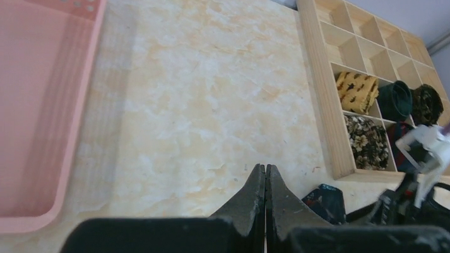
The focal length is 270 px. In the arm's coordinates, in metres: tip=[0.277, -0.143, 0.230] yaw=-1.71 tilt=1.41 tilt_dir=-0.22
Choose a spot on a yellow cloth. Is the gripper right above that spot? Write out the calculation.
Yellow cloth: pixel (356, 85)
Spot straight below the gripper: (174, 234)
Gap right in the picture ≈ 0.278 m
Gap up in the picture ≈ 0.285 m
Picture right, in the arm's axes = (cos(yaw), sin(yaw)) = (cos(-1.71), sin(-1.71)) = (-0.139, -0.990)
Picture up, in the arm's axes = (-sin(yaw), cos(yaw)) = (0.990, -0.139)
Move = gap right × picture right + gap up × picture up = 0.278 × (-0.139, -0.990) + 0.285 × (0.990, -0.139) = (0.244, -0.315) m
Target = tip + move = (0.277, -0.143) + (0.244, -0.315) = (0.521, -0.458) m
Distance to move = √(0.244² + (-0.315)²) = 0.398 m
Lined up (within 0.02 m)? 0.398 ≥ 0.02, so no
